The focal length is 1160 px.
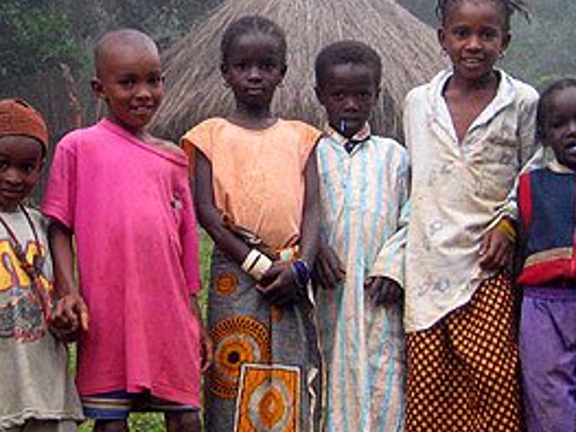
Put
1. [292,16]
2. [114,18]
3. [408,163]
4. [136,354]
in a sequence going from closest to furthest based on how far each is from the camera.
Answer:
[136,354]
[408,163]
[292,16]
[114,18]

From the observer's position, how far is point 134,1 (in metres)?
15.9

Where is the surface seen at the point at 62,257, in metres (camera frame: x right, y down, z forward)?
(-0.58, 0.11, 2.99)

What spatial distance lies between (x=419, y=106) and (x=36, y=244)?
1.21m

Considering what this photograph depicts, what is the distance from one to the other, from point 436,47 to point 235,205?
9064mm

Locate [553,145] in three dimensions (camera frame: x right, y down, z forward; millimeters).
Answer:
(740, -199, 3314)

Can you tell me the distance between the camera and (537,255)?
10.8 ft

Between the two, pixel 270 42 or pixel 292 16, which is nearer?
pixel 270 42

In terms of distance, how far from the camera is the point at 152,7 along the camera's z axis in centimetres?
1600

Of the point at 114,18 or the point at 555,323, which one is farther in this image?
the point at 114,18

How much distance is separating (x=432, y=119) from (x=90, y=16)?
45.4 feet

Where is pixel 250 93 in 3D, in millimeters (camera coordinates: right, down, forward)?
(-104, -342, 3222)

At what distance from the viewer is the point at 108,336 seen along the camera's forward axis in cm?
297

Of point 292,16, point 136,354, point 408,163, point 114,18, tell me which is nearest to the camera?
point 136,354

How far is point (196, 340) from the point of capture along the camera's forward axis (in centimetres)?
307

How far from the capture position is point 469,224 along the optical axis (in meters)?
3.33

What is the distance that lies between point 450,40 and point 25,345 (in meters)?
1.48

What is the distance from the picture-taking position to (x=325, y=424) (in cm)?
335

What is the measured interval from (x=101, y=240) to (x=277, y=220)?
1.67 ft

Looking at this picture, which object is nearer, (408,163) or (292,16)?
(408,163)

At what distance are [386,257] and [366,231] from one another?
10 centimetres

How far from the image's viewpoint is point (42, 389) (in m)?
2.93

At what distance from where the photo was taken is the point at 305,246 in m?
3.22
